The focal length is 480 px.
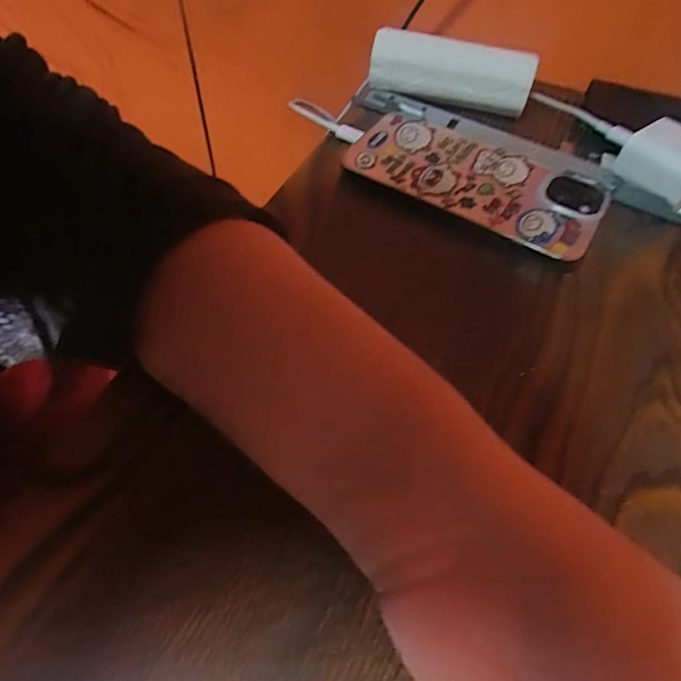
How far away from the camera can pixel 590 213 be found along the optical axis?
25.8 cm

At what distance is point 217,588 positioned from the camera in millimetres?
161

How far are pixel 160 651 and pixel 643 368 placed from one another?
220mm

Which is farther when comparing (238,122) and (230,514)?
(238,122)

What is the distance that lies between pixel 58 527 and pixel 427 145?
0.261m

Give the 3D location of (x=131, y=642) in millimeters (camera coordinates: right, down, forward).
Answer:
(-67, 96, 153)

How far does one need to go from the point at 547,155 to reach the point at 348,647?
26.9cm

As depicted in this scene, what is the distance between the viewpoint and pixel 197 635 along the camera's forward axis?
154mm

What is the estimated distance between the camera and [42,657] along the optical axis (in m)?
0.150

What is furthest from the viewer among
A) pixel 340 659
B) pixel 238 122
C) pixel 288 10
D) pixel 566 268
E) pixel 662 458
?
pixel 238 122

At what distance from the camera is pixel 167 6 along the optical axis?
404 mm

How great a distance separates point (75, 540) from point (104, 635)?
1.33 inches

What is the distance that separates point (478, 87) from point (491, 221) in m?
0.100

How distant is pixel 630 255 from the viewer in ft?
0.822

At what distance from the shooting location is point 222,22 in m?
0.373

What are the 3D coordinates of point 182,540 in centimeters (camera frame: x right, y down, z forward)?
(-5.5, 7.0, 16.8)

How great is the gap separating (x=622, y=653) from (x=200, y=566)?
0.127 m

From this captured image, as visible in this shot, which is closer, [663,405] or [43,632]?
[43,632]

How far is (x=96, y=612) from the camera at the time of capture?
15.8 centimetres

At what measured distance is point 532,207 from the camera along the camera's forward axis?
10.03 inches

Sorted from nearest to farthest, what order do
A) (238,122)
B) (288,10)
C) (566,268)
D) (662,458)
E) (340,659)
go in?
1. (340,659)
2. (662,458)
3. (566,268)
4. (288,10)
5. (238,122)

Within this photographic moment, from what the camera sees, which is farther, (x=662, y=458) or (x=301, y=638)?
(x=662, y=458)

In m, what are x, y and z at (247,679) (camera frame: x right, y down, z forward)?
(-0.029, 0.105, 0.148)
